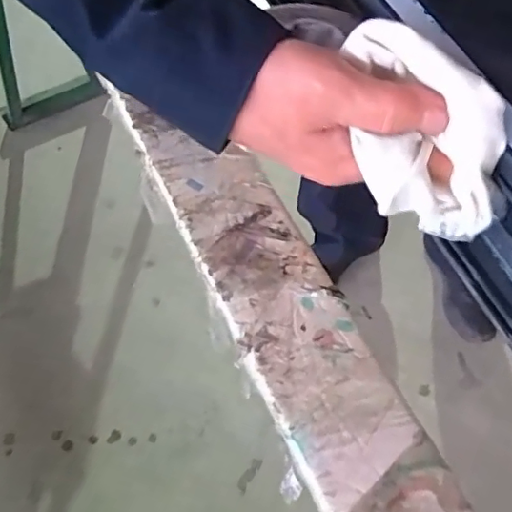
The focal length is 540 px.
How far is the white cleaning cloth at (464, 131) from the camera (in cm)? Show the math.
Edges: (423, 36), (423, 232)
Physical size: about 9.6 cm
Size in the image = 232 - 36 = 196 px
Distance from the camera = focal length * physical size / size in the image = 540 * 9.6 / 196 = 26.4 cm
